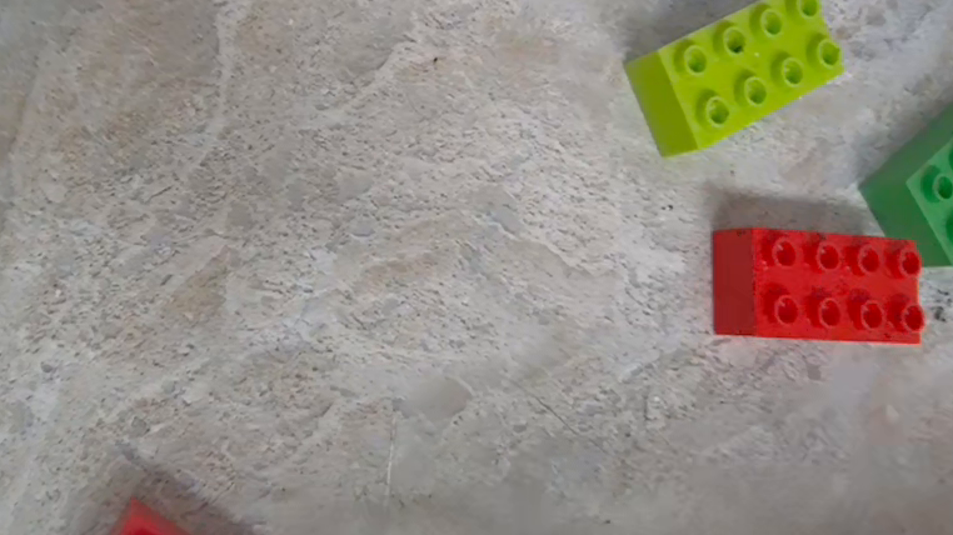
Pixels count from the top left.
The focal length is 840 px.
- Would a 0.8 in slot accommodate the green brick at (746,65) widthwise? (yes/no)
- no
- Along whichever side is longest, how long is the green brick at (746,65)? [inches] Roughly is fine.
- 3 in
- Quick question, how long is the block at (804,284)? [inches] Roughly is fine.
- 3 in
